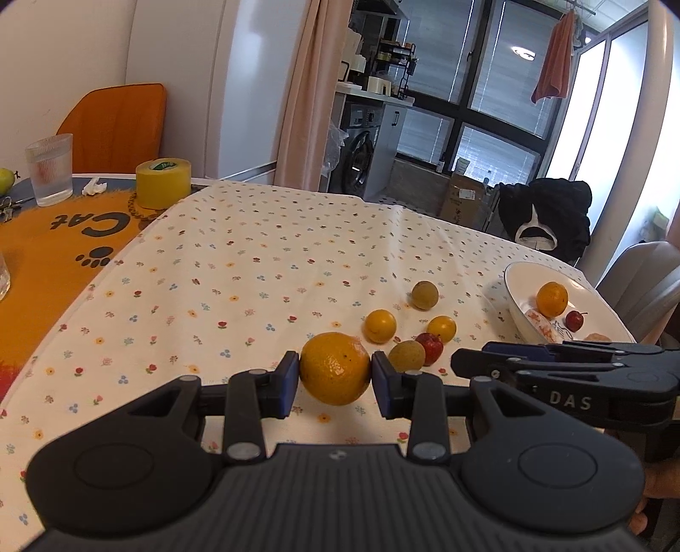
How much is the distance from point <437, 436> to point <555, 285>? I need it in cm. Answer: 33.2
Looking at this photo, is point <362, 281> farther from the camera than point <400, 65>? Answer: no
Could you work out the distance between point <472, 338> and point <362, 281>? I need it in cm. Answer: 11.8
Would point <555, 285> be more than 10 centimeters from the camera in this shot? Answer: yes
